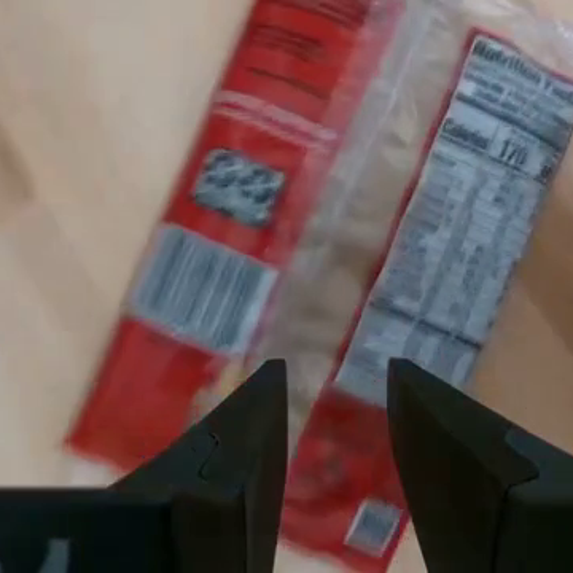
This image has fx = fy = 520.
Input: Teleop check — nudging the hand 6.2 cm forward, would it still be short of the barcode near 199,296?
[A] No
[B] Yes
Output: A
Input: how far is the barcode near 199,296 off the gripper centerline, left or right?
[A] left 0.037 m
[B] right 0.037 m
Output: A
